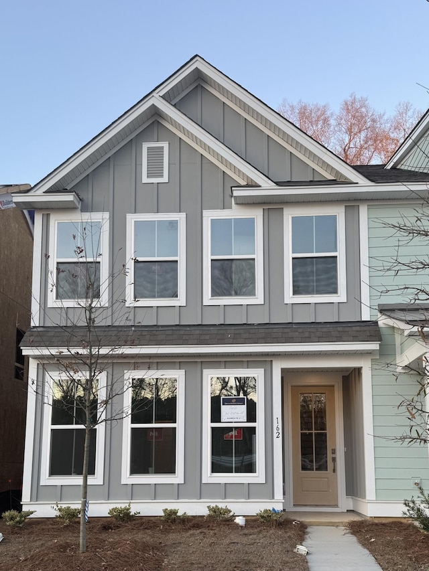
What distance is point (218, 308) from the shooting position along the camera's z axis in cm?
1148

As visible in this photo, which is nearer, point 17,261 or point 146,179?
point 146,179

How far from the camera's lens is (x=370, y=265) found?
1142 cm

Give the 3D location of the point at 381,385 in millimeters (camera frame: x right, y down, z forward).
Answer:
(2797, 1688, 11062)

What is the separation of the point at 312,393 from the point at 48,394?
5.01m

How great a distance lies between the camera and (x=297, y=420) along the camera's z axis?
42.3 feet

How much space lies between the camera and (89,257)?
11703mm

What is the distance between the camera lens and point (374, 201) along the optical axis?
1153cm

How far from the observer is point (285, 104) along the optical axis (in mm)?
27781

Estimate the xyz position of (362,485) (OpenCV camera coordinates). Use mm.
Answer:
(2525, 3408, 11203)

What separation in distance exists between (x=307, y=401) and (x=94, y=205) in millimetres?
5536

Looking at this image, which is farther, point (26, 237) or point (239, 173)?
point (26, 237)

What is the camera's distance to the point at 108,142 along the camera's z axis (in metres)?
11.7

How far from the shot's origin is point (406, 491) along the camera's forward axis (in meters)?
10.7

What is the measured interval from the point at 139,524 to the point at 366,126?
19.8m

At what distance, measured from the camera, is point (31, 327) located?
1158 cm

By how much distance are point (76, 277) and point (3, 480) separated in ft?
21.2

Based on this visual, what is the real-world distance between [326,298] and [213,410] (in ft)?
8.97

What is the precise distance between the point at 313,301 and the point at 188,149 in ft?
11.7

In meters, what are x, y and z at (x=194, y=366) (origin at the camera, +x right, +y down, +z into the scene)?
(-0.34, 1.40, 11.39)
